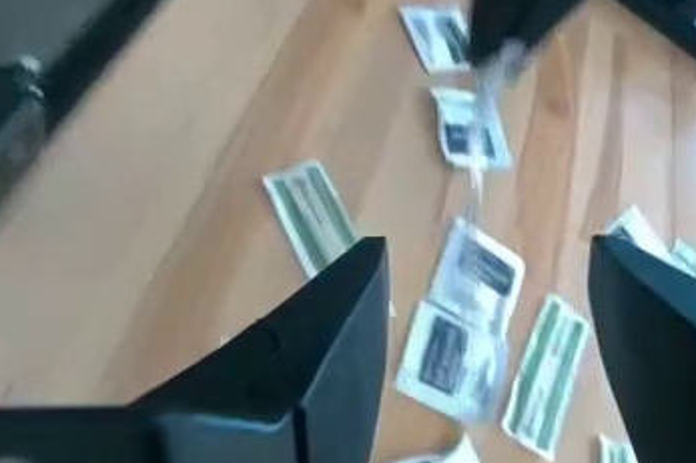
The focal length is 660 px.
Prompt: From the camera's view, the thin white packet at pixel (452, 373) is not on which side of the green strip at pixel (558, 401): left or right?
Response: Right

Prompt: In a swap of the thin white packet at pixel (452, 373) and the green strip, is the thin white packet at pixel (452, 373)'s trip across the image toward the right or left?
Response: Right

